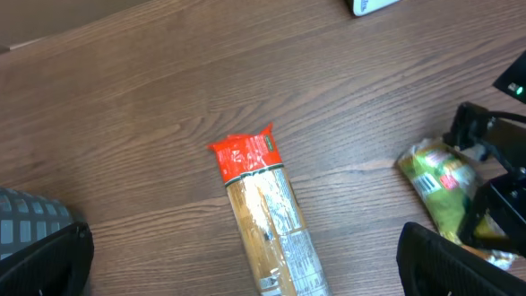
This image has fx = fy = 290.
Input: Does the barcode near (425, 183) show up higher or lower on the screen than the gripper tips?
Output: higher
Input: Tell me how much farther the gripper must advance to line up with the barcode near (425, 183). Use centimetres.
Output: approximately 20.0 centimetres
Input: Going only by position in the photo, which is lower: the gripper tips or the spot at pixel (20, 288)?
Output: the spot at pixel (20, 288)
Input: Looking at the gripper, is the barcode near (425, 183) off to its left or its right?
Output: right
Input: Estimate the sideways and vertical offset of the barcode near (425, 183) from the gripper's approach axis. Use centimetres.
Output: 20.9 centimetres right, then 12.1 centimetres down
